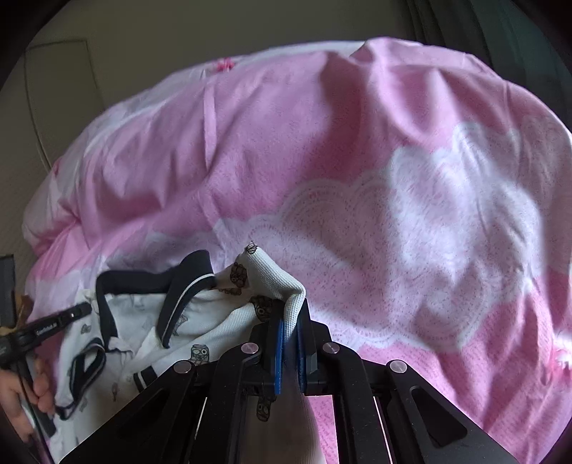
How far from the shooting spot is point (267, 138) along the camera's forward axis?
0.485 feet

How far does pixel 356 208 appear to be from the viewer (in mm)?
129

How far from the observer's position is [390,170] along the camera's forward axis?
0.363 ft

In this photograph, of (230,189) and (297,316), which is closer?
(297,316)

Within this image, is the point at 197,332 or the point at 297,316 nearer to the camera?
the point at 297,316

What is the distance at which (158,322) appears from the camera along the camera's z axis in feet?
0.476

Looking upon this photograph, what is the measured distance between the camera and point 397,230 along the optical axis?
11.6 cm

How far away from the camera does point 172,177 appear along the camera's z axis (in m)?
0.197

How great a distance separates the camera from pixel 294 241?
15.8 centimetres

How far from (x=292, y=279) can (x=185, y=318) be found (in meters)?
0.089

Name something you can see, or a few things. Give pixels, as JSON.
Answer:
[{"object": "beige wall", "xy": [142, 43]}]

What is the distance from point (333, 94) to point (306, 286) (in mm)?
150

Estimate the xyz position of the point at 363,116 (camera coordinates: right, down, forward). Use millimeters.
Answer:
(48, -83, 118)

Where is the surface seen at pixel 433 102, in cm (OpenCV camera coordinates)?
(10.3, -10.2, 10.6)

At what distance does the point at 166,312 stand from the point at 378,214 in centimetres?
16.2

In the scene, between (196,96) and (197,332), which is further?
(196,96)

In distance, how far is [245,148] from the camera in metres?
0.151

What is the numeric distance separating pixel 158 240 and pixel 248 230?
9.0cm
